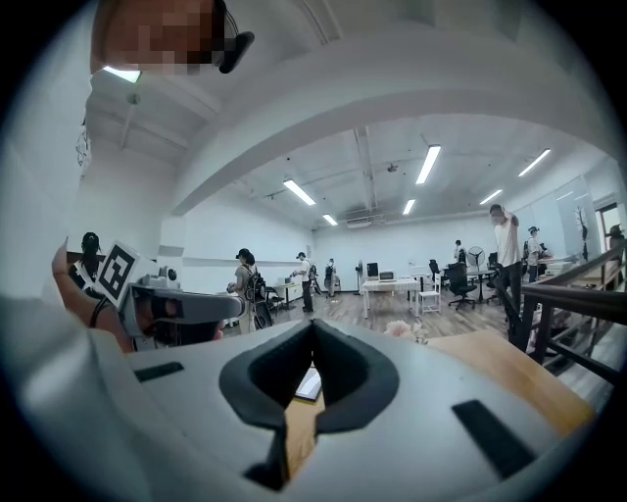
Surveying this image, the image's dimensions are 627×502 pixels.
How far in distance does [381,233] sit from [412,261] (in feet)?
4.936

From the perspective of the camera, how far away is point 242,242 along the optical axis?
122.70 inches

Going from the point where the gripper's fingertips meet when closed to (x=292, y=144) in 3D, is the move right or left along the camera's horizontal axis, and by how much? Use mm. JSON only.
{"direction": "left", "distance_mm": 152}

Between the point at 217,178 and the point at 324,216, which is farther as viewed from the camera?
the point at 324,216

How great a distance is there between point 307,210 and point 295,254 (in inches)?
60.63

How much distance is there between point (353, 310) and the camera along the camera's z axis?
3.404 metres

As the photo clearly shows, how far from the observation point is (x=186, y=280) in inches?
76.24

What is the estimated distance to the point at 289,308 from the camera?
3980 mm

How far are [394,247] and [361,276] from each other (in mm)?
1567

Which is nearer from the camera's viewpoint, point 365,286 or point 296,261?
point 365,286

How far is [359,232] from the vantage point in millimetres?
5419

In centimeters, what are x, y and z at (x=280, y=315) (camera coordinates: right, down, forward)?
(-84.7, 164.3, 346.1)

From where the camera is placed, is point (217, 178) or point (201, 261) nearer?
point (217, 178)

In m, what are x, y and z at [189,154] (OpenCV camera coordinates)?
(-1.772, -1.346, 1.502)

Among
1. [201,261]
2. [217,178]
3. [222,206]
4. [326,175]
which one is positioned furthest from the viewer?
[326,175]

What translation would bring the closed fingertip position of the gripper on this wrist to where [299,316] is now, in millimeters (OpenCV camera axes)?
(-361, 1549, 3249)

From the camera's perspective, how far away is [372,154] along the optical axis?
2.702 meters

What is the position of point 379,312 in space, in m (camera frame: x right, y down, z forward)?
(1.497, 1.450, 3.101)

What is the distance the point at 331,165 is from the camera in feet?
9.296

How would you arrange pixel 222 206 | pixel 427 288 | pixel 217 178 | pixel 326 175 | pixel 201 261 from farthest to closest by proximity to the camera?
pixel 427 288, pixel 326 175, pixel 222 206, pixel 201 261, pixel 217 178

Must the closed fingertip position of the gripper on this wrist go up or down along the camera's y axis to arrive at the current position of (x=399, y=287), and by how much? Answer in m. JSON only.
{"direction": "down", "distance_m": 0.700}

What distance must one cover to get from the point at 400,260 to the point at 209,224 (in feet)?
18.587

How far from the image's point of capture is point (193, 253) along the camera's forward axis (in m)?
2.106

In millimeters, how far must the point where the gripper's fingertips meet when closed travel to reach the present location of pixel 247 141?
1301

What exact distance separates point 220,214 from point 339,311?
3.400m

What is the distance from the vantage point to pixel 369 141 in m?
2.339

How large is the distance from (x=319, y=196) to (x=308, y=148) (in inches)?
73.49
